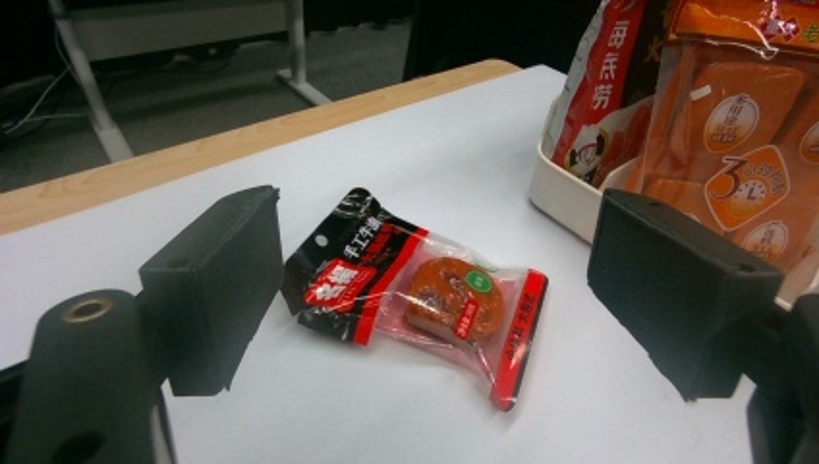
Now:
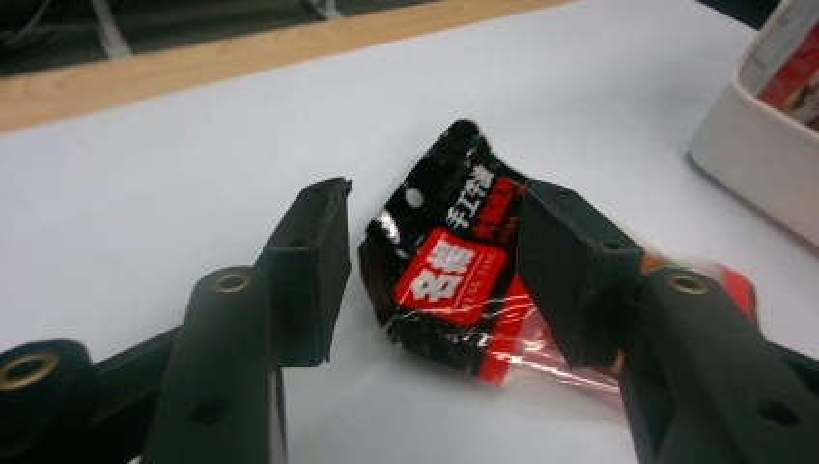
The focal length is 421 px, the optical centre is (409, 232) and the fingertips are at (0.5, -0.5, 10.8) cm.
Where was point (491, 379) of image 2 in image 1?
[360, 343]
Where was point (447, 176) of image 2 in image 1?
[346, 225]
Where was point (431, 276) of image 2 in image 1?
[328, 286]
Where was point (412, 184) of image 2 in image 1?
[320, 232]
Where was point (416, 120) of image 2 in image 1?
[330, 190]
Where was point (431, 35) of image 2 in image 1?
[353, 123]
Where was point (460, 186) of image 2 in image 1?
[355, 231]
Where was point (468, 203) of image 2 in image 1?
[360, 242]
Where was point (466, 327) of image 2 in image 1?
[344, 313]
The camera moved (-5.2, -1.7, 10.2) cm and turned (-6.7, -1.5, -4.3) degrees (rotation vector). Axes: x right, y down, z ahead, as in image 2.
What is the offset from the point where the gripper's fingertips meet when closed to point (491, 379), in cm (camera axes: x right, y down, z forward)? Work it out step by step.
In image 1: (360, 343)
Lens distortion: small
With the camera's turn undone = (360, 343) rotated by (6.7, 1.5, 4.3) degrees = (366, 288)
Disparity in x = 366 − 491 = -125 px
Pixels from centre = 366 − 409 = -43 px
Depth = (focal length × move right − pixels from centre × move ahead) / disparity = (421 × (-5.2) − (-43) × 10.2) / (-125) = (-2189.2 − (-438.6)) / (-125) = -1750.6 / (-125) = 14.0 cm
Right of the camera = (x − centre x) × depth / focal length = (491 − 409) × 14.0 / 421 = 2.7 cm
Down from the camera = (y − centre y) × depth / focal length = (379 − 232) × 14.0 / 421 = 4.9 cm
From the fingertips = (right, down, depth) − fingertips = (2.7, 4.9, 14.0) − (0.5, -0.5, 10.8) = (2.2, 5.4, 3.2) cm
Between the fingers? no
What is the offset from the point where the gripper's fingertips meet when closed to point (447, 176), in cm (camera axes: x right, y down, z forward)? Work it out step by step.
In image 1: (346, 225)
Lens distortion: small
With the camera's turn undone = (346, 225) rotated by (6.7, 1.5, 4.3) degrees = (359, 171)
Disparity in x = 359 − 447 = -88 px
Pixels from centre = 359 − 409 = -50 px
Depth = (focal length × move right − pixels from centre × move ahead) / disparity = (421 × (-5.2) − (-50) × 10.2) / (-88) = (-2189.2 − (-510)) / (-88) = -1679.2 / (-88) = 19.1 cm
Right of the camera = (x − centre x) × depth / focal length = (447 − 409) × 19.1 / 421 = 1.7 cm
Down from the camera = (y − centre y) × depth / focal length = (176 − 232) × 19.1 / 421 = -2.5 cm
From the fingertips = (right, down, depth) − fingertips = (1.7, -2.5, 19.1) − (0.5, -0.5, 10.8) = (1.2, -2.0, 8.3) cm
Between the fingers? no
